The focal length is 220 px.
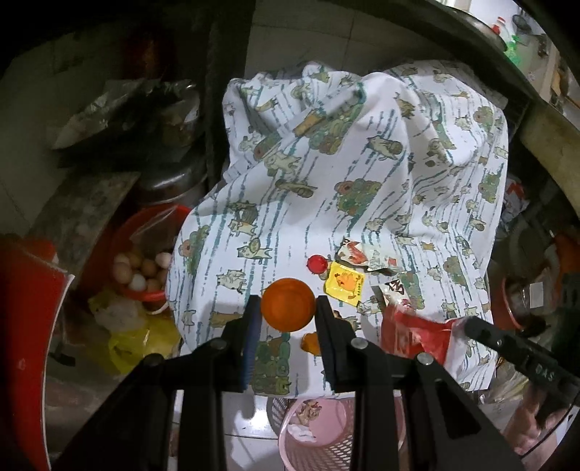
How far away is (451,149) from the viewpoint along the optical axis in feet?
0.855

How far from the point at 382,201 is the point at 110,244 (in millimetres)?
514

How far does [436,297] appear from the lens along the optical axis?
1.076 feet

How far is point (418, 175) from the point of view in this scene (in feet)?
1.022

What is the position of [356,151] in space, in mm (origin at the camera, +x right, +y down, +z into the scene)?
(85, -115, 250)

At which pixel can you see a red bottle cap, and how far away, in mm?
(316, 263), 327 mm

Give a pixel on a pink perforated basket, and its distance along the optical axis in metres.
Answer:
(319, 431), 0.409 metres

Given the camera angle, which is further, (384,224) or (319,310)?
(384,224)

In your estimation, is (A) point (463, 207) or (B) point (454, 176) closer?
(B) point (454, 176)

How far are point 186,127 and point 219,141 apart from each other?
130 mm

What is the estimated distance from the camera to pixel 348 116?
0.200 metres

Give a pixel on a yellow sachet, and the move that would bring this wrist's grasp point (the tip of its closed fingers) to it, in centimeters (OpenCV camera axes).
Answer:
(344,284), offset (8.3, 2.5, 18.5)

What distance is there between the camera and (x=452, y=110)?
26.5cm

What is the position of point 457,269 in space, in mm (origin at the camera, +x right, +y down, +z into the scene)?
(366, 55, 377)

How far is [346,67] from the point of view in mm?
511

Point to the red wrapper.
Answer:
(413, 332)

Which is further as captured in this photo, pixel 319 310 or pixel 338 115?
pixel 338 115

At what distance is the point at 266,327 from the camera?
263mm

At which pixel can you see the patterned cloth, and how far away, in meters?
[326, 163], 0.251 meters

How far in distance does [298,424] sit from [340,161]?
1.859ft

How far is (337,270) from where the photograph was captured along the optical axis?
1.078 ft

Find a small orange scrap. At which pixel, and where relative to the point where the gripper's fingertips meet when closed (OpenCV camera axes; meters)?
(311, 342), offset (0.029, 0.087, 0.124)

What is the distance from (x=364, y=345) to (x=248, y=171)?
0.237m
